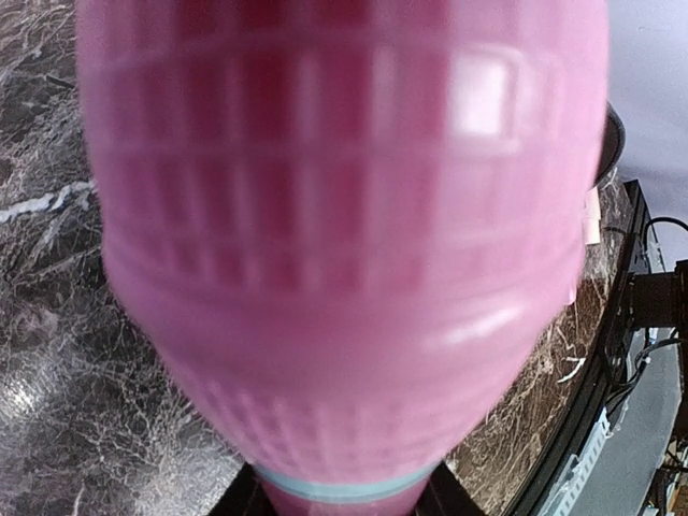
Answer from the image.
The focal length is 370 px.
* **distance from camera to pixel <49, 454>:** 0.11 meters.
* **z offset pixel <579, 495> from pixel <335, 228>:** 0.24 meters.
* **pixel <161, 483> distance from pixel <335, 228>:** 0.15 meters.
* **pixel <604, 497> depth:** 0.31 meters.
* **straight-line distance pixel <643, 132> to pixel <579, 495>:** 0.47 meters.
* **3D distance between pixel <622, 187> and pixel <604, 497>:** 0.40 meters.
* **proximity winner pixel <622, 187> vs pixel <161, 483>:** Pixel <161, 483>.
